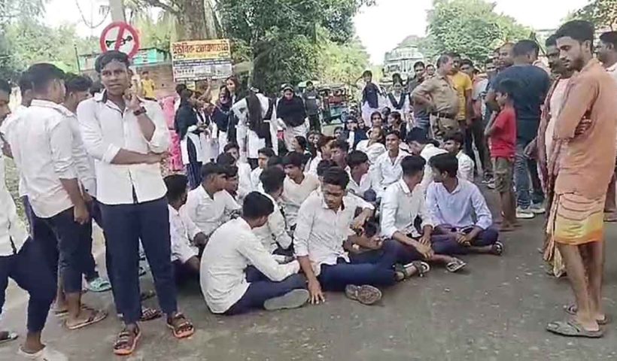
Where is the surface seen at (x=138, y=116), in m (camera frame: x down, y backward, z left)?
(-0.35, -3.71, 0.92)

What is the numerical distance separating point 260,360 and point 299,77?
16094mm

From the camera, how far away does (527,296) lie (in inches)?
172

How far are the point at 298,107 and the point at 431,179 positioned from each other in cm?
377

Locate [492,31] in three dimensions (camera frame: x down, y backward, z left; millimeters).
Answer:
(-7612, -34969, -9424)

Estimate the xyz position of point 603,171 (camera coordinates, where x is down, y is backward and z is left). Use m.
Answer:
(-0.05, -3.52, -1.52)

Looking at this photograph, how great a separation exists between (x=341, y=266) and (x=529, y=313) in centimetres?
124

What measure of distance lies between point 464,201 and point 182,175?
223 cm

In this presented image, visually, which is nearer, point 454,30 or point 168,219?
point 168,219

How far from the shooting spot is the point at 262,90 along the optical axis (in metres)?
18.3

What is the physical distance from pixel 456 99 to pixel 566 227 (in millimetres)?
4111

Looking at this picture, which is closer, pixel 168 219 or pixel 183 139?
pixel 168 219

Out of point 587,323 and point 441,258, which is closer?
point 587,323

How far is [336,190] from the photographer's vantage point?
4.64 meters

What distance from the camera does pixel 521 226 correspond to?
19.9ft

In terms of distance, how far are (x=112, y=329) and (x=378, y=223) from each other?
2.49 meters

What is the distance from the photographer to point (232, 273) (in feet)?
14.3

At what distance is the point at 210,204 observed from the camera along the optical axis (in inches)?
211

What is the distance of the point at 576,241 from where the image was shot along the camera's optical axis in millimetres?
3553

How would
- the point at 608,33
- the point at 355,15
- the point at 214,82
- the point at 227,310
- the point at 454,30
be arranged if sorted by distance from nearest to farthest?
the point at 227,310 < the point at 608,33 < the point at 214,82 < the point at 355,15 < the point at 454,30

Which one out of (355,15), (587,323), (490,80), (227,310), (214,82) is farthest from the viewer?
(355,15)

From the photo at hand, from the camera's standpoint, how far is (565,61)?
355 centimetres

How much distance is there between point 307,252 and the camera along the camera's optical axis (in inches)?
182
